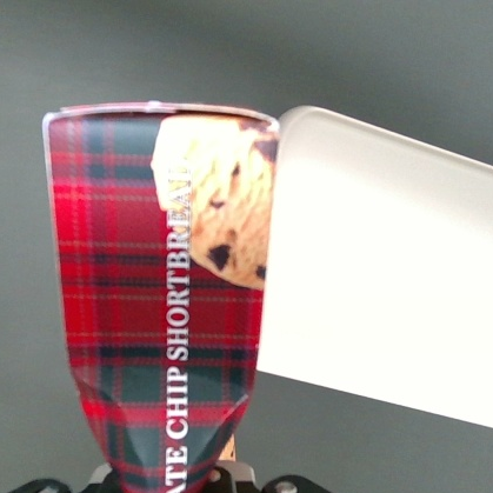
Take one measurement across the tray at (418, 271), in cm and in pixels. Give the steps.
True span ≈ 26.9 cm
Opposite edges: (386, 402), (448, 152)
Span in pixels = √((448 − 386)² + (402 − 152)²) = 258 px
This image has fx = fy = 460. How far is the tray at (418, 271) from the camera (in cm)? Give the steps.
Distance from the camera = focal length × true span ÷ span in pixels = 460 × 26.9 ÷ 258 = 48.0 cm
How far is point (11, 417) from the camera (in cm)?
47.6
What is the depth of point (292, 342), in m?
0.475
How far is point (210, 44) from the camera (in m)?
0.412
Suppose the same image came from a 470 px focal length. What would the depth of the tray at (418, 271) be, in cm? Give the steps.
Distance from the camera = focal length × true span ÷ span in pixels = 470 × 26.9 ÷ 258 = 49.0 cm
